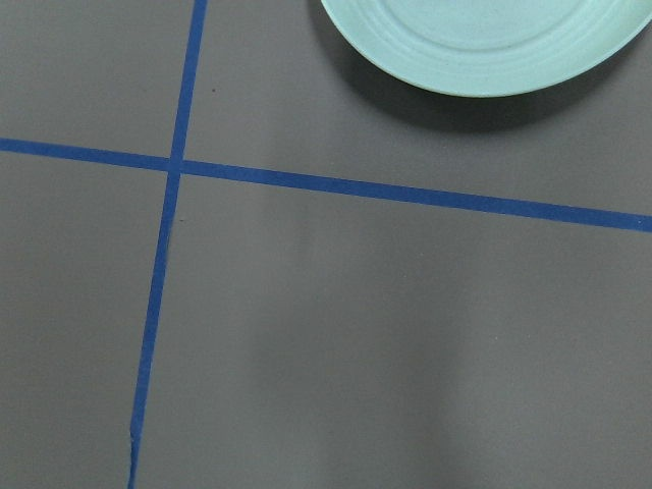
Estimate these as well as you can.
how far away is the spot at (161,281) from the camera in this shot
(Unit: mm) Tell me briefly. The camera sees the spot at (161,281) at a depth of 347 mm.
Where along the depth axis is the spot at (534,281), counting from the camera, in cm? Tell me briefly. Along the camera's viewing axis, the spot at (534,281) is 30.5 cm out.
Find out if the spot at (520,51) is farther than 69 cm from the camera no
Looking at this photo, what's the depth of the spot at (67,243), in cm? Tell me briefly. The spot at (67,243) appears at a camera distance of 35.9 cm.
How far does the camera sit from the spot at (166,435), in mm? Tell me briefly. The camera sees the spot at (166,435) at a depth of 345 mm.
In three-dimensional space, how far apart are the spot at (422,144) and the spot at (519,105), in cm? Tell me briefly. The spot at (422,144) and the spot at (519,105) are 6.6 cm apart.
